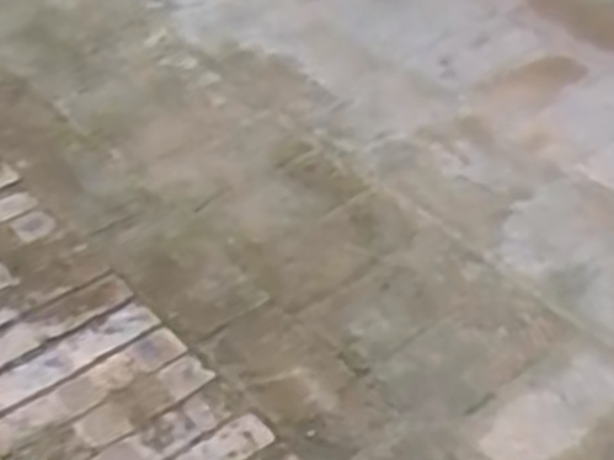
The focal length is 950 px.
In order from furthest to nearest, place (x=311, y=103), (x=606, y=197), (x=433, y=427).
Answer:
1. (x=311, y=103)
2. (x=606, y=197)
3. (x=433, y=427)

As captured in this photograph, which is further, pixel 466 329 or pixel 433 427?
pixel 466 329

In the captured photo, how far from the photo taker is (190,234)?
1193 millimetres

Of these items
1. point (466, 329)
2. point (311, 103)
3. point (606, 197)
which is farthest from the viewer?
point (311, 103)

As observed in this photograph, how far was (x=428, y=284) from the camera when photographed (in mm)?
1131

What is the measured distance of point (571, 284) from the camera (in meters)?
1.117

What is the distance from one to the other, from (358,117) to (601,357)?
0.535 meters

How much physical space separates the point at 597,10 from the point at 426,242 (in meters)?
0.630

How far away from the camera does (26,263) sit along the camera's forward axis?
116.4 centimetres

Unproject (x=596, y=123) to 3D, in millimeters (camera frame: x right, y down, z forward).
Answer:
(417, -153, 1361)

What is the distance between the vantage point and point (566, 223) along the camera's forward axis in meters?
1.206

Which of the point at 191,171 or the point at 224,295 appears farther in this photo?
the point at 191,171

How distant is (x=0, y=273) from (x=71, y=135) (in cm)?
32.0

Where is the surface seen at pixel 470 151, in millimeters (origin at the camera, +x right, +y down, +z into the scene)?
(229, -109, 1326)

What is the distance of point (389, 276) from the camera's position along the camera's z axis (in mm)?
1147

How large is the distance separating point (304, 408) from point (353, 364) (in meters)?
0.086

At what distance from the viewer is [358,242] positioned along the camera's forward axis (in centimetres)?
118.8

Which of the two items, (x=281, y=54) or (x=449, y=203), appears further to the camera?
(x=281, y=54)

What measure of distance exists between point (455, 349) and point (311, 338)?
0.534 feet

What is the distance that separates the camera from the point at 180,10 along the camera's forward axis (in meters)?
1.715

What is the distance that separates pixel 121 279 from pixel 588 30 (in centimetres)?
87.0

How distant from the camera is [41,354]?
3.432 ft

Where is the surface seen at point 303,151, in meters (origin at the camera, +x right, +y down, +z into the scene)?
(-0.005, -0.109, 1.336)
